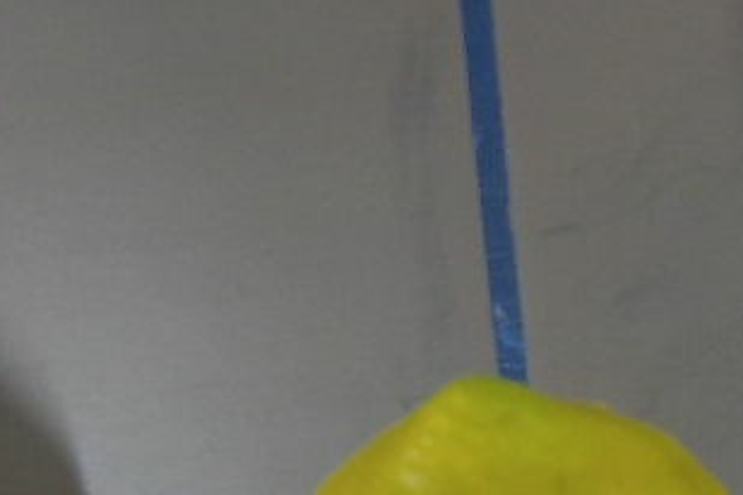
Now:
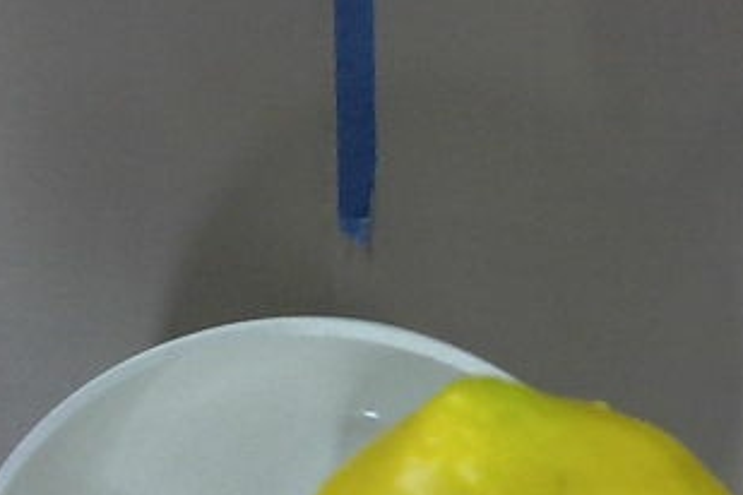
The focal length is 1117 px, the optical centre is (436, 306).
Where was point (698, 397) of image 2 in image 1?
[55, 476]
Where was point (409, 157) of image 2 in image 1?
out of view
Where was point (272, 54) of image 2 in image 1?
out of view
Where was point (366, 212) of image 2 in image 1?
out of view
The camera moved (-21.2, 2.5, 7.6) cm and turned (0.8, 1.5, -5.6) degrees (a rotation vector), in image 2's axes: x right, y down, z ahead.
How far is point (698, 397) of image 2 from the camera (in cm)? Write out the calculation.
In image 1: (55, 476)
Lens distortion: small
With the camera's turn undone = (55, 476) rotated by (-0.8, -1.5, 5.6) degrees = (6, 454)
Disparity in x = 6 - 698 = -692 px
Pixels from centre = 6 - 436 = -430 px
Depth = (focal length × move right - pixels from centre × move ahead) / disparity = (1117 × (-21.2) - (-430) × 7.6) / (-692) = (-23680.4 - (-3268)) / (-692) = -20412.4 / (-692) = 29.5 cm
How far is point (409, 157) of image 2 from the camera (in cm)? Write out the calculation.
In image 1: out of view, so can't triangulate
Depth ≈ 28.2 cm
